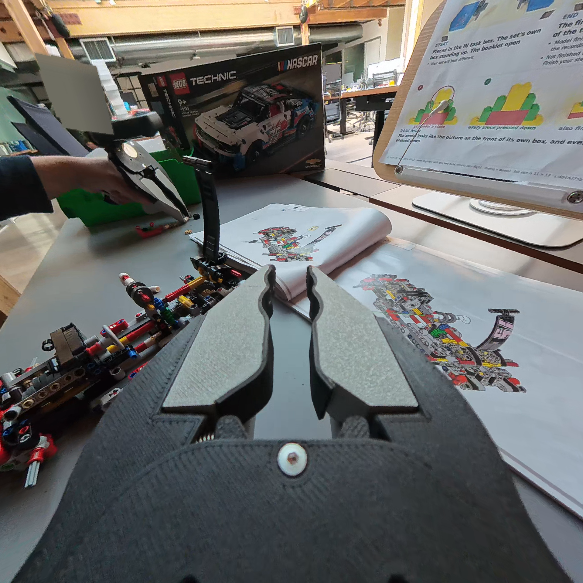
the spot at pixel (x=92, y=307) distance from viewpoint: 12in
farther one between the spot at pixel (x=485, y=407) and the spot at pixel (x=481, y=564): The spot at pixel (x=485, y=407)
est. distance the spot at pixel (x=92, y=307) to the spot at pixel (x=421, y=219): 19in
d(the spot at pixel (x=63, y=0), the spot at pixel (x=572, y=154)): 338in
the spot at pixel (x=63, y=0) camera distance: 188in
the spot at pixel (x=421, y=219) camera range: 15in
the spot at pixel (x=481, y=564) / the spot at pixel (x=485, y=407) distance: 6in
